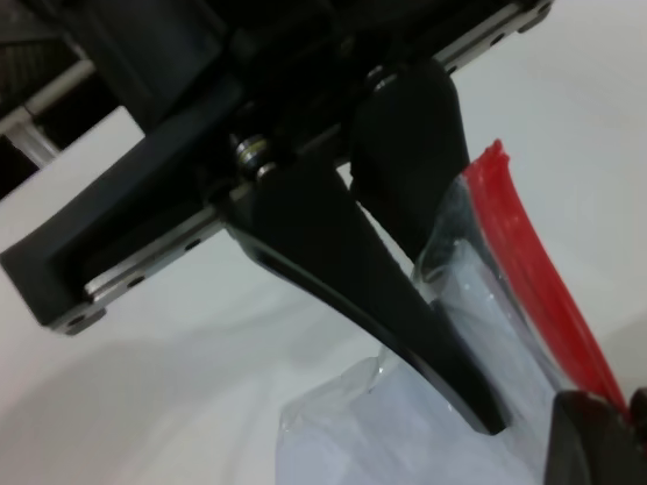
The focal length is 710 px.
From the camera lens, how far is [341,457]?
33.7 cm

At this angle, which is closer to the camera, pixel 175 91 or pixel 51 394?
pixel 175 91

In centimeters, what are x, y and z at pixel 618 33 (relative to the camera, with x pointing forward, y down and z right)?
(43.1, -12.7, 17.9)

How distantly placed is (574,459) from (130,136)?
24.68 inches

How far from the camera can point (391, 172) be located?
163 mm

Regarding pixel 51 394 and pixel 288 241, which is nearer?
pixel 288 241

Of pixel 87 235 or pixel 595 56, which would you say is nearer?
pixel 87 235

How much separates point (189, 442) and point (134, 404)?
6.0 centimetres

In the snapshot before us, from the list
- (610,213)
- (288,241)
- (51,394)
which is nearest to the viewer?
(288,241)

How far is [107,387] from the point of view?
452mm

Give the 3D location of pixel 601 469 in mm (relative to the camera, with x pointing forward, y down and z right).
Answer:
(97, 31, 38)

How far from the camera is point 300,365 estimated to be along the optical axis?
0.382 meters

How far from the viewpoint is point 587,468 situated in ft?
0.321

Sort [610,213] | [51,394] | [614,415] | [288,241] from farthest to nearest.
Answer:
[51,394], [610,213], [288,241], [614,415]

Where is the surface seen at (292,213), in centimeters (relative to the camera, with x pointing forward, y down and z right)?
(14.7, -0.6, -0.6)

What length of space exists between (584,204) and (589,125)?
0.059 m

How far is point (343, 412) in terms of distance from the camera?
35.3 cm

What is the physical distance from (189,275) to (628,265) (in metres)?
0.282

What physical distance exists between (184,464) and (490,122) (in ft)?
0.878

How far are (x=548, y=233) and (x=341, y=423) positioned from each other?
14.3 cm

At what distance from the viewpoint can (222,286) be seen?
1.504 ft

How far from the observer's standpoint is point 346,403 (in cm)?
35.5

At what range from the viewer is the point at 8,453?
0.460m
